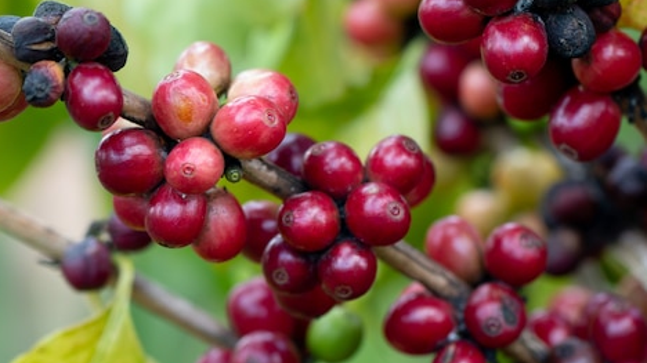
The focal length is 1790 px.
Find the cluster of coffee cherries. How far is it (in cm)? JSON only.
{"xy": [50, 69], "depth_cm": 29.7}
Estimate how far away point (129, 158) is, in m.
0.307
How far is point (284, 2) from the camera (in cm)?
44.2
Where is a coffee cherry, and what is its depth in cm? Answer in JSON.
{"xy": [248, 127], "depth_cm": 30.8}
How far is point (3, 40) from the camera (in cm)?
29.8
